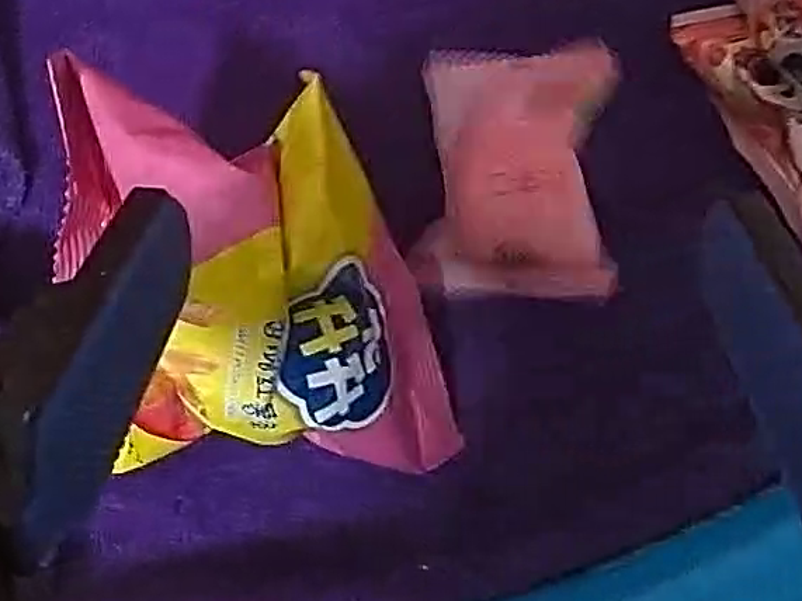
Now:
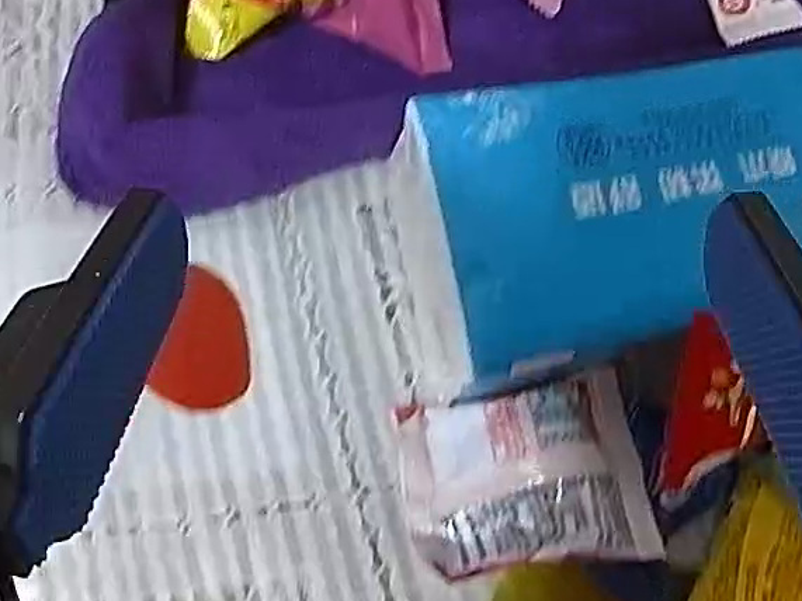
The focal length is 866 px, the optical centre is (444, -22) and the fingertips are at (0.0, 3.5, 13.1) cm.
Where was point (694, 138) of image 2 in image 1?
out of view
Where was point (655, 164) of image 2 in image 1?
out of view
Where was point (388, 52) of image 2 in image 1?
[367, 459]
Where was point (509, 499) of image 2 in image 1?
out of view
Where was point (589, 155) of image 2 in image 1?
out of view
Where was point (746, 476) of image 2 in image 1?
out of view
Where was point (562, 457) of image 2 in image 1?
out of view
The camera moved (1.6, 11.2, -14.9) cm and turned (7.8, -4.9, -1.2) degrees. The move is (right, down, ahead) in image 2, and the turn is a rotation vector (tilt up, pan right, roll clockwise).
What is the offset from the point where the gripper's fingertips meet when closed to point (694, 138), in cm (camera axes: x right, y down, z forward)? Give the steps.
In image 1: out of view, so can't triangulate
Estimated depth ≈ 25.6 cm
Right of the camera ≈ 7.7 cm
Down from the camera ≈ 4.9 cm
Offset = (right, down, depth) − fingertips = (7.7, 4.9, 25.6) − (0.0, 3.5, 13.1) = (7.7, 1.4, 12.5) cm
Between the fingers? no
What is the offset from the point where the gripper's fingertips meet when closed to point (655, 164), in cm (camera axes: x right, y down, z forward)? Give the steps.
In image 1: out of view, so can't triangulate
Estimated depth ≈ 24.9 cm
Right of the camera ≈ 6.3 cm
Down from the camera ≈ 5.6 cm
Offset = (right, down, depth) − fingertips = (6.3, 5.6, 24.9) − (0.0, 3.5, 13.1) = (6.3, 2.1, 11.8) cm
Between the fingers? no
